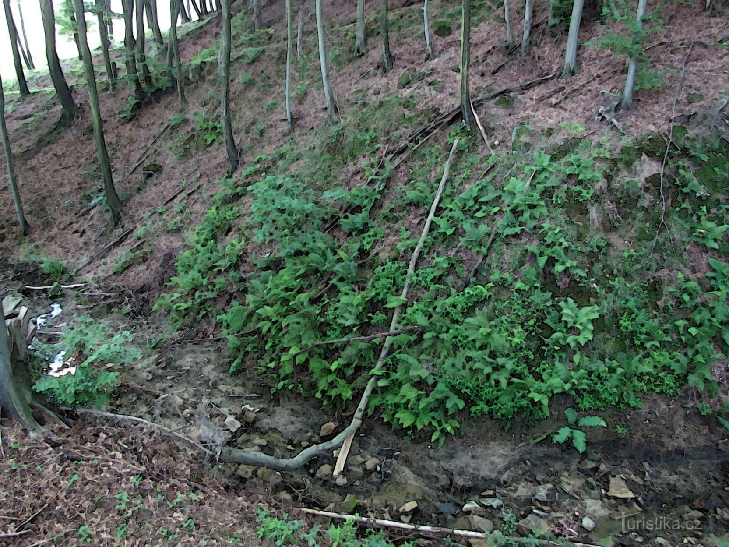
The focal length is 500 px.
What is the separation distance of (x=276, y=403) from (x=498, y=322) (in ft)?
11.0

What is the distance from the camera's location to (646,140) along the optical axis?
7.94 metres

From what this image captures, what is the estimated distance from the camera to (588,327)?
6654 millimetres

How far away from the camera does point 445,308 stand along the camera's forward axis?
724 cm

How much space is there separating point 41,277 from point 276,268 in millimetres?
6845

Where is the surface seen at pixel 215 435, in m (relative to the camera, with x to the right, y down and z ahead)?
(-1.87, 2.04, 6.27)

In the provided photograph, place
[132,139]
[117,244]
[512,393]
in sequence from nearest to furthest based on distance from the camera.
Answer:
[512,393]
[117,244]
[132,139]

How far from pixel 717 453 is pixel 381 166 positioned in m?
6.88

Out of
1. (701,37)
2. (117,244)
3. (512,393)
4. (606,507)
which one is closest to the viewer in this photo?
(606,507)

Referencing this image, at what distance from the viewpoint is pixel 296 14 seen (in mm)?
17551

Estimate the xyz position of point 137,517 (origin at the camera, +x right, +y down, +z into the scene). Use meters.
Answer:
(-1.98, 2.12, 4.33)

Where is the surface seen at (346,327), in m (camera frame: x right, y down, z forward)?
(-0.27, 0.83, 7.67)

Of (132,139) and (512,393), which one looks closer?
(512,393)

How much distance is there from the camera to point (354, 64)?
13.5m

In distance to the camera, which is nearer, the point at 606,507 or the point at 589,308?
the point at 606,507

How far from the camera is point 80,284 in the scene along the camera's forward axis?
1147 centimetres

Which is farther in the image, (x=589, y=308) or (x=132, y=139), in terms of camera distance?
(x=132, y=139)

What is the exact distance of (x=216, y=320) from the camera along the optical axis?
9.03 metres

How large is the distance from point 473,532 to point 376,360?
277cm

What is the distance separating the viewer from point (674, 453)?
5.97m

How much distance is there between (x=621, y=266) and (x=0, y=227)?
15.9m

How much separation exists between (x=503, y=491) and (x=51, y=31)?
18.2 meters

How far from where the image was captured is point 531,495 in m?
5.56
